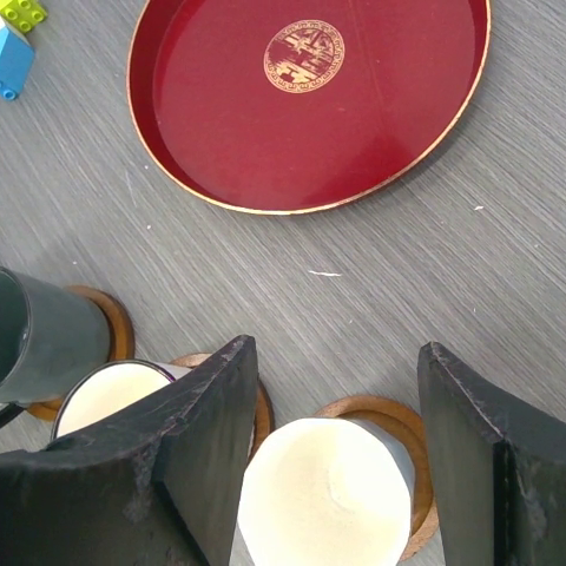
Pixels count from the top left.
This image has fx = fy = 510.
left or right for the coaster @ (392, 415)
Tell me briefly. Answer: Right.
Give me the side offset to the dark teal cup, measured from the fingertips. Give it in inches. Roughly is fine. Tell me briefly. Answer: 10 in to the left, roughly.
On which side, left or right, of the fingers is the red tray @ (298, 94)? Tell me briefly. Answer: Left, judging by the image.
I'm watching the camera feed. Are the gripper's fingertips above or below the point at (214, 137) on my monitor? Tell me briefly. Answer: In the shot, the gripper's fingertips are below the point at (214, 137).
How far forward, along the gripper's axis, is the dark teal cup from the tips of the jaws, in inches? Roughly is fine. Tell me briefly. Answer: Still 5 in.
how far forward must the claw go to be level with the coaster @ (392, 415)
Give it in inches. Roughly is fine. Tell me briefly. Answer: Close to 3 in.
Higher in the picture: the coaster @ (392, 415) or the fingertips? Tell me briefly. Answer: In the picture, the fingertips appear higher than the coaster @ (392, 415).
